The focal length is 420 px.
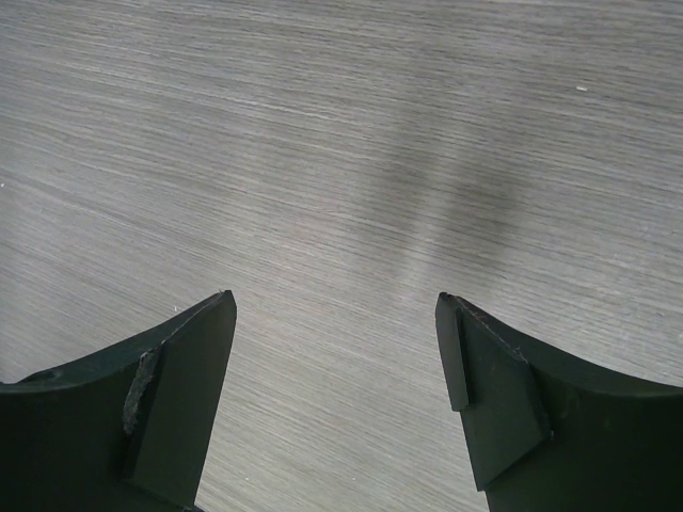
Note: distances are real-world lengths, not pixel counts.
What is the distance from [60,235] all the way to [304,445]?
0.262 meters

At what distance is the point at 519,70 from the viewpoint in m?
0.196

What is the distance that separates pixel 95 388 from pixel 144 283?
0.275m

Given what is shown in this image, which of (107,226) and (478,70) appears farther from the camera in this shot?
(107,226)

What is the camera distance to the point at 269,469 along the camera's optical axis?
311 mm

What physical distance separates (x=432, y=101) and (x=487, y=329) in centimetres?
14.5

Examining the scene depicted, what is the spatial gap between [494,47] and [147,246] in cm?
26.2

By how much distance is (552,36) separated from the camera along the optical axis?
0.616 feet

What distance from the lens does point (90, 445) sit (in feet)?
0.218

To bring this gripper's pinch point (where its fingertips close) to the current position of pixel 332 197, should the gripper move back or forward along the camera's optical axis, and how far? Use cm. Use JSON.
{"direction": "forward", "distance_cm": 9.6}

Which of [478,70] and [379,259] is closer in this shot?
[478,70]

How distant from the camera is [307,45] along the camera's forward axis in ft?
0.759

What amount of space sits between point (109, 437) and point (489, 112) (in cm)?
20.1

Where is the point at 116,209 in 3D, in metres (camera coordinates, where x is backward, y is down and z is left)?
(-0.314, -0.035, 0.171)

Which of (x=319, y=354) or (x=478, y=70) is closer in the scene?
(x=478, y=70)

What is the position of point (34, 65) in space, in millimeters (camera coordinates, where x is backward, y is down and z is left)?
(-314, -144, 234)

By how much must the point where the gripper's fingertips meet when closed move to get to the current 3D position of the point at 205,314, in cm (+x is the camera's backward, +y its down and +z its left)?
(3.0, -0.1, 3.7)

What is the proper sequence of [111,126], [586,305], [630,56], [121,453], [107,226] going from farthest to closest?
[107,226]
[111,126]
[586,305]
[630,56]
[121,453]

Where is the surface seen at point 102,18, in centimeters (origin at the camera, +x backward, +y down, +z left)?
(-28.1, -16.1, 16.3)

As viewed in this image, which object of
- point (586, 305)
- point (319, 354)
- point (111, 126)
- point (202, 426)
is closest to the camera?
point (202, 426)

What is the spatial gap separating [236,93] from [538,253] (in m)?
0.196

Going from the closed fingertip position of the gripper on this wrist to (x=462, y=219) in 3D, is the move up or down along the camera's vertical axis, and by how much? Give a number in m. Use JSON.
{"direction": "up", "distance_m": 0.037}

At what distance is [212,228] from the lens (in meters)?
0.283

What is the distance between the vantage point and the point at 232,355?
11.83 inches

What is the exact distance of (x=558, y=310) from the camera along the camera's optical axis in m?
0.212

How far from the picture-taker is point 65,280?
13.93 inches

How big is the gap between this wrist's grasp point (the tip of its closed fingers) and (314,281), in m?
0.114
